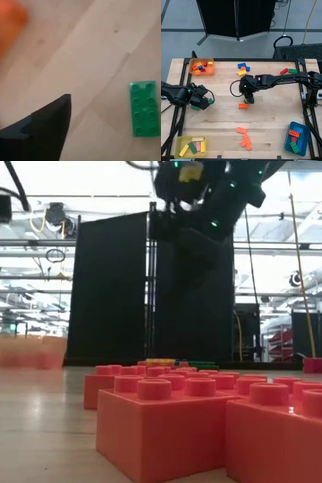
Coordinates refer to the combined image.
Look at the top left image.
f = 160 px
<question>Does the green block at (144,108) stretch wider than 2 centimeters?</question>
<answer>yes</answer>
<question>Length of the green block at (144,108)? [cm] Just the number.</question>
<answer>6.5</answer>
